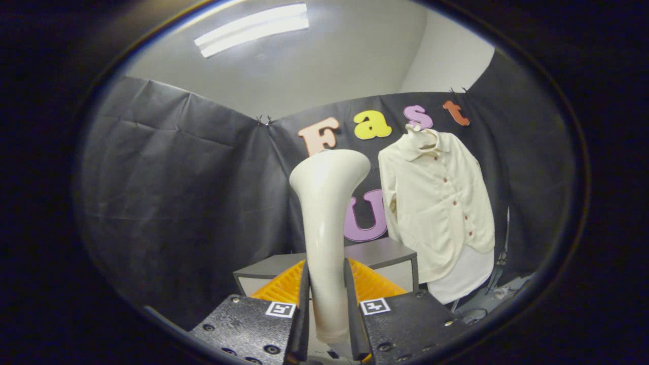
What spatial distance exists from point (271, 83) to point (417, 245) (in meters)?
2.266

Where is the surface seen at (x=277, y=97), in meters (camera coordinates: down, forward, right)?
(-1.363, 1.772, -0.659)

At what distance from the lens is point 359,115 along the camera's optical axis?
992mm

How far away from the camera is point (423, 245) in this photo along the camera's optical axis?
432mm

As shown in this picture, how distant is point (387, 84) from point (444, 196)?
2.393m

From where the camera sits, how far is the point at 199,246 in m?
0.433

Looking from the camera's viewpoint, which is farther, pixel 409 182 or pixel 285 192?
pixel 285 192

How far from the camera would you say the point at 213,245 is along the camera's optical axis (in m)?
0.488

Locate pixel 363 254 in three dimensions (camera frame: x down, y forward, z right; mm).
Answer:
(220, 444, 105)

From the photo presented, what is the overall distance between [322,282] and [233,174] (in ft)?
2.411

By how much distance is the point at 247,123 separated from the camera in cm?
83.6

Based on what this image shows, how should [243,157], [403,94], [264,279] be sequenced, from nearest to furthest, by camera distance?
[264,279], [243,157], [403,94]

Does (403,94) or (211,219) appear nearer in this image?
(211,219)

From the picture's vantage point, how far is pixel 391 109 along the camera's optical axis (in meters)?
0.978

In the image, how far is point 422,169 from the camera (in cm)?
51.1

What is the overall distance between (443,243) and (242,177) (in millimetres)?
885

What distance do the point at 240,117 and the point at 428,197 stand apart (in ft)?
3.400

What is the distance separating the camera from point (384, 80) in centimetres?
186.7

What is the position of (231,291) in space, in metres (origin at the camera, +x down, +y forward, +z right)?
(0.476, 0.460, -0.389)

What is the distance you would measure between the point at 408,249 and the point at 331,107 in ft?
3.613

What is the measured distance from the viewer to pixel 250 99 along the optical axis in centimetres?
165.2

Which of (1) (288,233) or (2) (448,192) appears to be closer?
(2) (448,192)

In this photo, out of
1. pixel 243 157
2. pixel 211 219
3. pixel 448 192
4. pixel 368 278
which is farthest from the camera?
pixel 243 157
